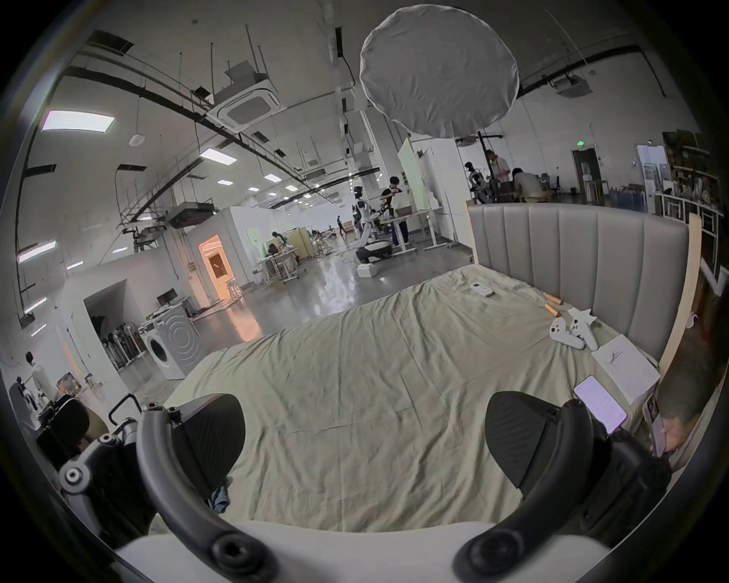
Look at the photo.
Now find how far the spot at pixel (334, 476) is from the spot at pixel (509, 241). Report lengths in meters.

1.065

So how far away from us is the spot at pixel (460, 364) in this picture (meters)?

0.564

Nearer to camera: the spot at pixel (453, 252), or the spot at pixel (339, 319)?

spot at pixel (339, 319)

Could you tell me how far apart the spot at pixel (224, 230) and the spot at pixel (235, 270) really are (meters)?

1.482

